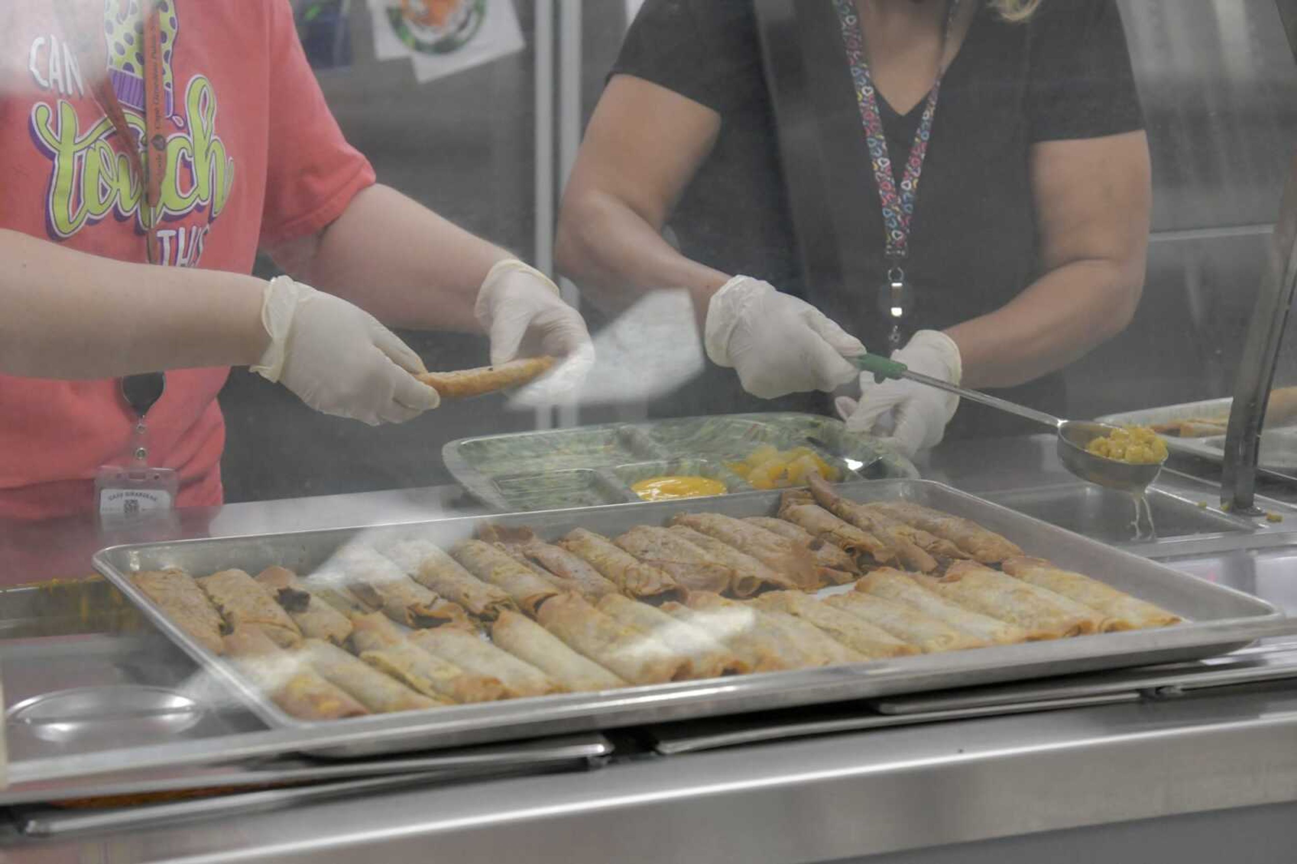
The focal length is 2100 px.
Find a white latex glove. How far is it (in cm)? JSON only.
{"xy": [339, 357], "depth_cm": 135.3}
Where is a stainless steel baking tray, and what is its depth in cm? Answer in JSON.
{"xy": [758, 689], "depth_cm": 122.3}
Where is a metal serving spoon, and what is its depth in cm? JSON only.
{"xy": [1061, 427], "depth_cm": 161.5}
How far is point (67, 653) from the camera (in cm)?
127.6
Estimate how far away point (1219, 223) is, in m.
1.635
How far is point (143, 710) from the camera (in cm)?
120.2
